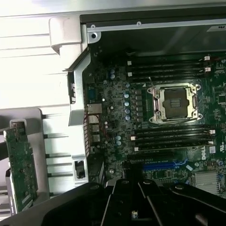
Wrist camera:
The depth of the CPU socket at (176, 103) is 34.4 cm.
The depth of the motherboard at (225, 123) is 34.5 cm.
The depth of the gpu at (21, 164) is 31.6 cm.
The depth of the surface at (62, 191) is 37.6 cm.
The depth of the surface at (12, 27) is 37.2 cm.
The depth of the surface at (215, 176) is 34.4 cm.
Of the surface at (81, 145) and the surface at (153, 94), the one in front from the camera's view is the surface at (81, 145).
